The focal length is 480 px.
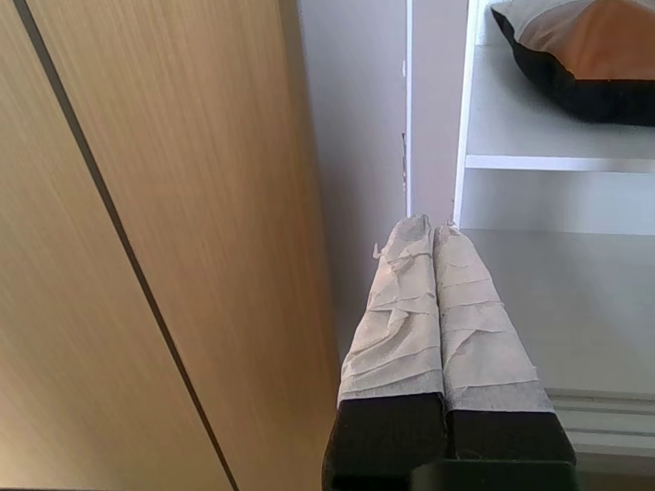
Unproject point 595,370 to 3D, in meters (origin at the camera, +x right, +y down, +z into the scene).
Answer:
(0.502, 0.234, 0.854)

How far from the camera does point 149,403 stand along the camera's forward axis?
55.9cm

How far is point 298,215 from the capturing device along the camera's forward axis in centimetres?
37.7

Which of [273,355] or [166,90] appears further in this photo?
[273,355]

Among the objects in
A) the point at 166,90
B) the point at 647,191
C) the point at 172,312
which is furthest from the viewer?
the point at 647,191

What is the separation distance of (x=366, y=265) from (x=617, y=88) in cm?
38.0

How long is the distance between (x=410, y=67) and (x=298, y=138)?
0.501 feet

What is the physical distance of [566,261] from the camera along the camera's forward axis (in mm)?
1087

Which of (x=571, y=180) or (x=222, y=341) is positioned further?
(x=571, y=180)

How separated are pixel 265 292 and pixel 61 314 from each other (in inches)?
8.08

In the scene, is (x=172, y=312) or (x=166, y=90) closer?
(x=166, y=90)

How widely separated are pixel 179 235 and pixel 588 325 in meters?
0.854

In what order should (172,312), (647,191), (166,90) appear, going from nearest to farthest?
(166,90) < (172,312) < (647,191)

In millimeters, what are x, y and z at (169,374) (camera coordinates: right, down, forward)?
(-163, 135, 521)

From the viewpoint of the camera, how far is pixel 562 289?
1021mm

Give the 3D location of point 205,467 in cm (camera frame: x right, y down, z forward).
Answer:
(-15.6, 28.7, 63.7)

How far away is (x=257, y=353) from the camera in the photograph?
0.483m

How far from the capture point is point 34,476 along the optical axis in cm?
70.5

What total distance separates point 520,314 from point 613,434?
28.6 cm

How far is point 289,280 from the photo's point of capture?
1.373ft

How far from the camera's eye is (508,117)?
26.28 inches

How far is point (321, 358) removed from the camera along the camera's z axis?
0.475 metres

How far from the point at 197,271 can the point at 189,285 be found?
0.019 m
